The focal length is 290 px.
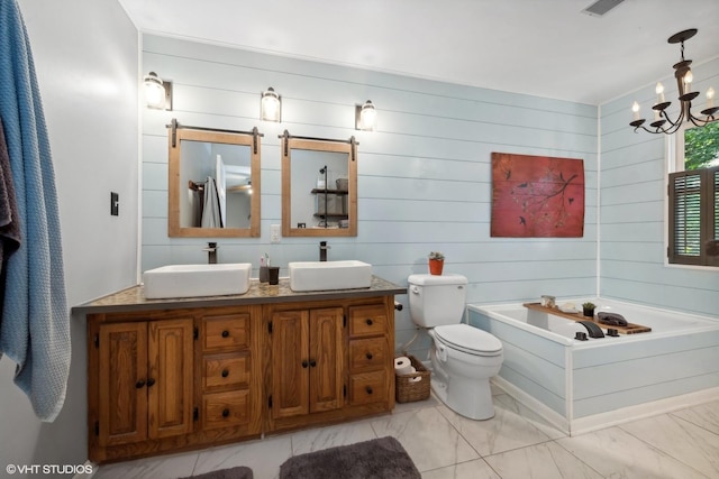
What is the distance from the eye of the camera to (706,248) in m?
2.27

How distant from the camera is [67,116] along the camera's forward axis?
127cm

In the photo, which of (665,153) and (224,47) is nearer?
(224,47)

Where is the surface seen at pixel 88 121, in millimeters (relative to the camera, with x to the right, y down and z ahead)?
(-1327, -577, 1410)

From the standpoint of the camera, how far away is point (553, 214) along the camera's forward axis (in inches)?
112

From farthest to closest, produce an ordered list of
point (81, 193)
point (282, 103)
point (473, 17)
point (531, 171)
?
point (531, 171), point (282, 103), point (473, 17), point (81, 193)

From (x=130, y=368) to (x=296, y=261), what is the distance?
111cm

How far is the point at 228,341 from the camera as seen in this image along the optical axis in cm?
160

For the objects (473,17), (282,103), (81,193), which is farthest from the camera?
(282,103)

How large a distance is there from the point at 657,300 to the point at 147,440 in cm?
392

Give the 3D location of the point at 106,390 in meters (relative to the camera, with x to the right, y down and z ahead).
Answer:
(-1.26, 0.76, 1.44)

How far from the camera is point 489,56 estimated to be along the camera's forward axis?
225 cm

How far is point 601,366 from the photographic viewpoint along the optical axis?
1.84m

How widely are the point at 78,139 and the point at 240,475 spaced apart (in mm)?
1774

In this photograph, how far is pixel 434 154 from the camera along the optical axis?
253 centimetres

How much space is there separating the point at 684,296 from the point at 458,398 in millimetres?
2150

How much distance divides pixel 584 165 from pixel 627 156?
1.08ft

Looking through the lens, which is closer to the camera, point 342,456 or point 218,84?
point 342,456

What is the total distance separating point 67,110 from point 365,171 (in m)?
1.72

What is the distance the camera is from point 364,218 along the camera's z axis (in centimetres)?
236

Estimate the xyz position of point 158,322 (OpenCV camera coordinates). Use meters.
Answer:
(-1.04, 0.43, 1.50)

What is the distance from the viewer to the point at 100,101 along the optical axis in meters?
1.51
